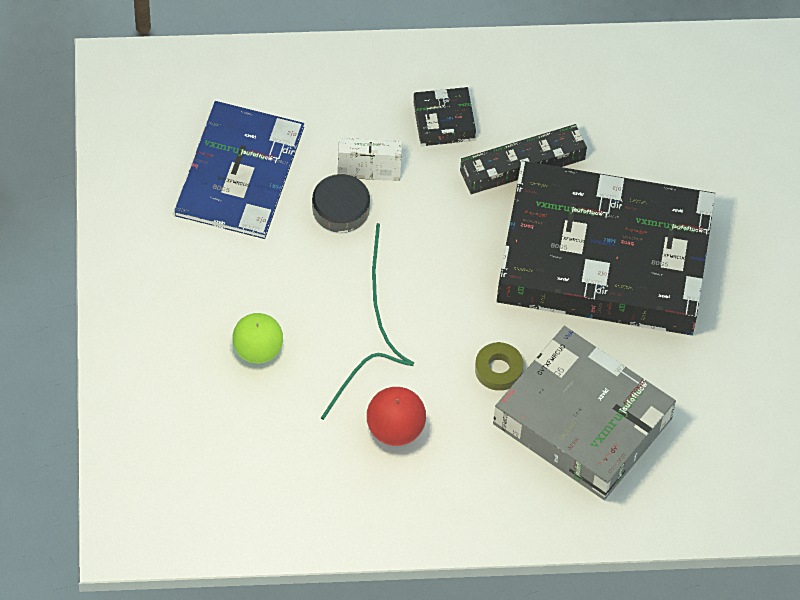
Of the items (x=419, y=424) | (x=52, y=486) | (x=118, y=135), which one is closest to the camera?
(x=419, y=424)

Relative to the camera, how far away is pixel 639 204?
183.79 inches

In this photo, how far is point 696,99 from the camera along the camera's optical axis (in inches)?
190.26

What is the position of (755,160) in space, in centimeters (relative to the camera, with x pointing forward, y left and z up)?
(478.1, -53.1, 20.8)

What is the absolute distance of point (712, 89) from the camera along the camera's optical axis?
15.888ft

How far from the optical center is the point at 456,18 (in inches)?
230.79

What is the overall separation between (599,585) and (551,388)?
2.853 ft

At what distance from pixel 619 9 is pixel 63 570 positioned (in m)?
1.498

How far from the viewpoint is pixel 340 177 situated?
185.09 inches

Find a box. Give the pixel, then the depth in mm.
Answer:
[584,412], 4492 mm

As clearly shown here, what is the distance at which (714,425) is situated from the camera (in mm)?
4554

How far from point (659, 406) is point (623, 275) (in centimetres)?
21.8

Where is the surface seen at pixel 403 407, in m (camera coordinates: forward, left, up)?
(4.465, -0.005, -0.150)

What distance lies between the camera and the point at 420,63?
484.9cm

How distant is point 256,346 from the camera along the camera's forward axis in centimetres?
452.9

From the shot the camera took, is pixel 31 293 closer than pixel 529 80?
No

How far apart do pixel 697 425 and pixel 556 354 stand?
22.6 centimetres

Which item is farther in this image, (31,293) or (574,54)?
(31,293)
